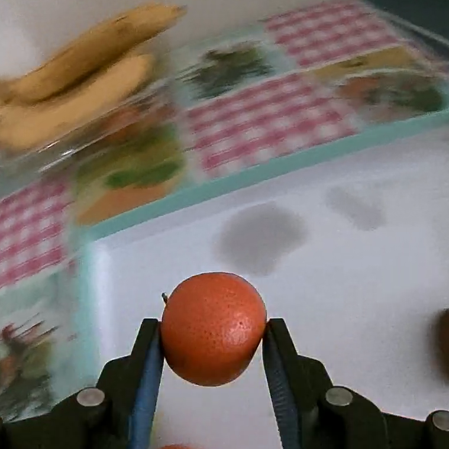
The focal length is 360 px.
**Question:** If the white tray near (406, 228) gets towed away from the middle of the image, which side goes first, right or left?
**Answer:** Right.

**Question:** Rotating the image by a full turn, which half holds the white tray near (406, 228), left or right?
**Answer:** Right.

